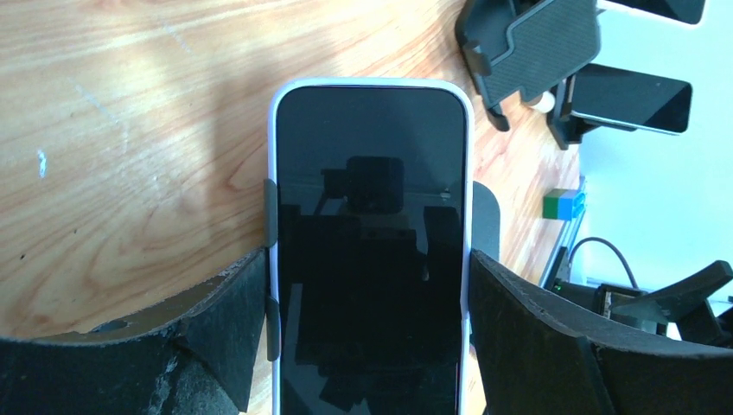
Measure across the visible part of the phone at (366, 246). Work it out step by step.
Actual size ≈ 7.3 cm
Edges: (273, 246), (470, 246)
Size in pixels = 470 - 273 = 197 px
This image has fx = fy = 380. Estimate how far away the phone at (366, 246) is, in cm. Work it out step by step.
Depth = focal length · actual size / size in pixels = 380 · 7.3 / 197 = 14.1 cm
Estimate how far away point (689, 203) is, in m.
0.689
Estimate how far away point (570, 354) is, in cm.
7.0
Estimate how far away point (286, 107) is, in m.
0.134
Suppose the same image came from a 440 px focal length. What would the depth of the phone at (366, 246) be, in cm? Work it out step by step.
Depth = focal length · actual size / size in pixels = 440 · 7.3 / 197 = 16.3 cm
